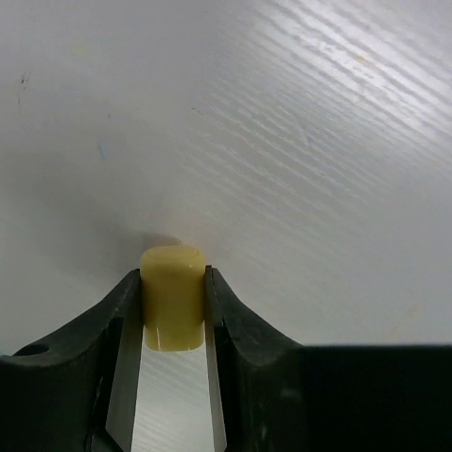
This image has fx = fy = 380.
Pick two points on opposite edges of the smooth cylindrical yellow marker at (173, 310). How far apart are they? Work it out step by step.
Real span ≈ 4.1 cm
Edges: (173, 246), (173, 350)
Apparent span = 350 - 246 = 104 px
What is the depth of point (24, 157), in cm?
14.3
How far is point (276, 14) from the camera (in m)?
0.13
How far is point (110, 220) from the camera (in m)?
0.15
